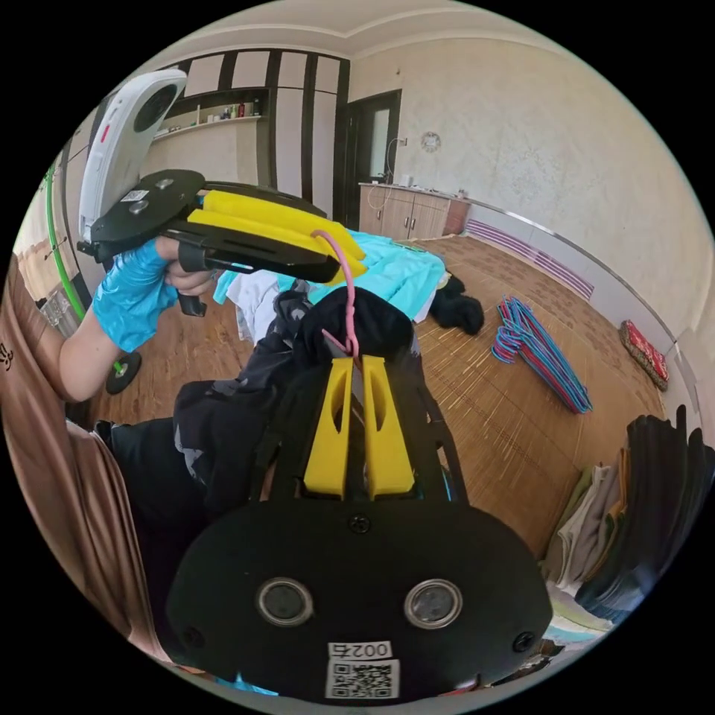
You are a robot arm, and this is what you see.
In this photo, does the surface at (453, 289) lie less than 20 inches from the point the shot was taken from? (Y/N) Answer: N
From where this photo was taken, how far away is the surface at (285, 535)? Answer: Around 1.6 inches
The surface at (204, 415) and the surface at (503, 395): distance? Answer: Around 26.5 inches
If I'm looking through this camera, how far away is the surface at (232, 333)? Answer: Around 61.4 inches
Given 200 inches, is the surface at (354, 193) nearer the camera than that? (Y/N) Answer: Y
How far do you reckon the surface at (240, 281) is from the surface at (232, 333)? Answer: Around 41.1 inches
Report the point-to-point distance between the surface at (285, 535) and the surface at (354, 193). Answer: Around 161.7 inches
